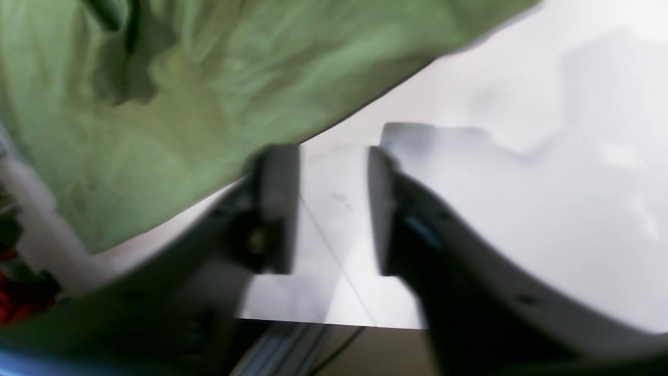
Point [658, 226] or the shirt @ [171, 92]: which one is farther away from the camera? Answer: The shirt @ [171, 92].
quick q: point [11, 58] under 0.7 m from the cam? Return a boolean. Answer: True
Is it point [228, 16] or point [35, 51] that's farther from the camera? Answer: Point [35, 51].
I'd like to know the distance between the shirt @ [171, 92] and point [11, 58]. Answer: 0.278 m.
Which object, point [468, 149] or point [319, 123], has more distance to the camera? Answer: Point [319, 123].
Based on this photo, what's the distance between point [228, 16] and point [383, 98]? Answer: 0.107 m.
